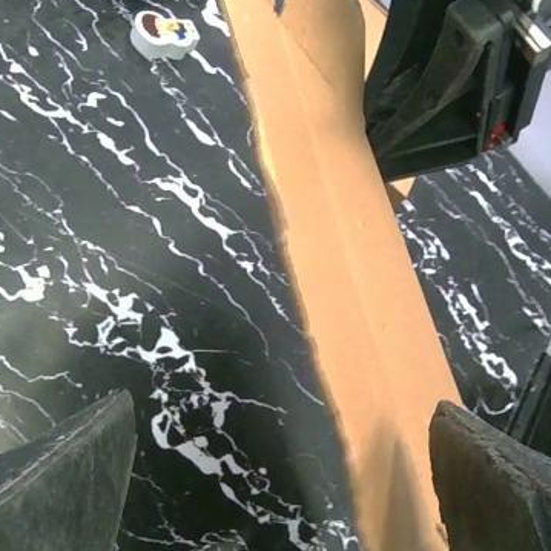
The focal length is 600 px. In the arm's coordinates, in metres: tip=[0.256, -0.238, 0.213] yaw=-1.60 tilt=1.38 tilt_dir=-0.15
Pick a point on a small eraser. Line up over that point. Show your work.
Small eraser: pixel (161, 37)
Going straight down, the gripper lands at: (75, 528)
Gap right in the picture ~ 0.000 m
Gap up in the picture ~ 0.345 m
Picture right, in the arm's axes = (cos(yaw), sin(yaw)) = (cos(-1.60), sin(-1.60)) = (-0.029, -1.000)
Picture up, in the arm's axes = (-sin(yaw), cos(yaw)) = (1.000, -0.029)
Move = gap right * picture right + gap up * picture up = 0.000 * (-0.029, -1.000) + 0.345 * (1.000, -0.029) = (0.345, -0.010) m
Goal = tip + move = (0.256, -0.238) + (0.345, -0.010) = (0.601, -0.248) m
Distance to move = sqrt(0.345**2 + (-0.010)**2) = 0.345 m
Already lined up (within 0.02 m)? 0.345 >= 0.02, so no
